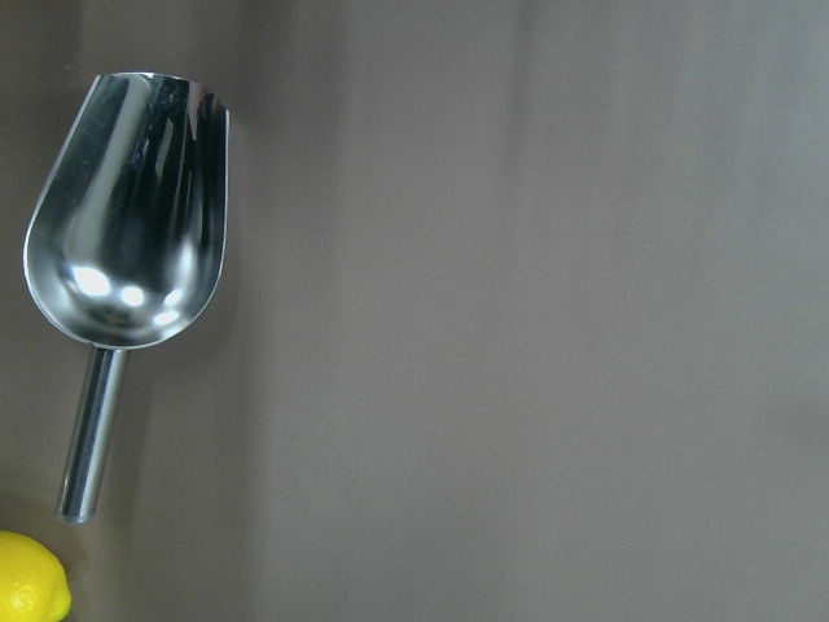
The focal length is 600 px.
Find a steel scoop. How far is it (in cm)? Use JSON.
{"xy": [130, 213], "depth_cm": 31.7}
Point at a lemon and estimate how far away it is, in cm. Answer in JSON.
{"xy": [25, 591], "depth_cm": 33.0}
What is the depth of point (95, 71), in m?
0.325
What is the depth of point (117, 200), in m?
0.315
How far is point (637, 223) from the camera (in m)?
0.359
